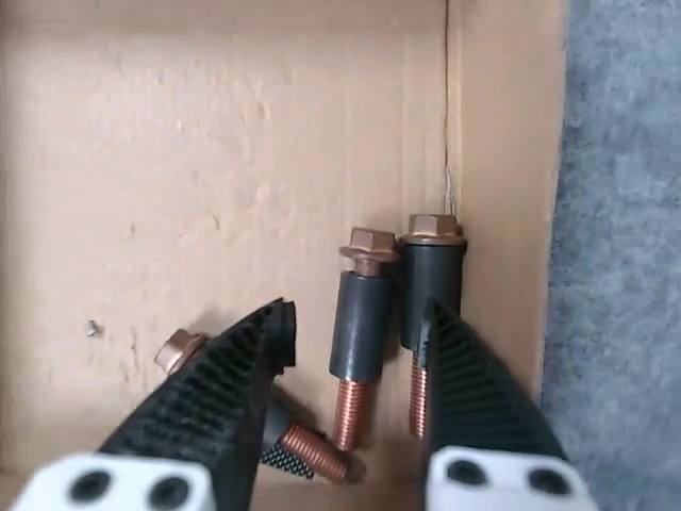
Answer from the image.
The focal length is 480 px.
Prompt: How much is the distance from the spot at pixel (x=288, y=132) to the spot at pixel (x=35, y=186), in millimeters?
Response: 90 millimeters.

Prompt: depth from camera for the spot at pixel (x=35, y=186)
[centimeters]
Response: 16.8 centimeters.

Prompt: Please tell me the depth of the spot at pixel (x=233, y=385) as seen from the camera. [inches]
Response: 4.0 inches.

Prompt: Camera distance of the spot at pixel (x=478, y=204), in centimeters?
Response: 15.3 centimeters.

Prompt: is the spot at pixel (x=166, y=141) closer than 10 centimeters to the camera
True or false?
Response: False.

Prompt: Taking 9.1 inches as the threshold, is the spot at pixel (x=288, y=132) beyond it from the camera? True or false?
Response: False.

